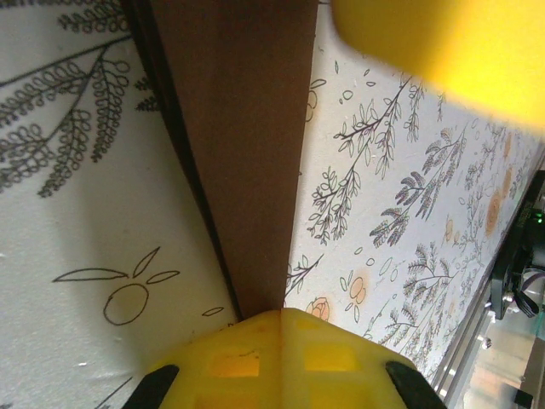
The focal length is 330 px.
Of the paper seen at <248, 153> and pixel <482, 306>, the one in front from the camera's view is the paper seen at <248, 153>.
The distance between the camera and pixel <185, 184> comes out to 68 mm.
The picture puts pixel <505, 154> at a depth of 266 mm.
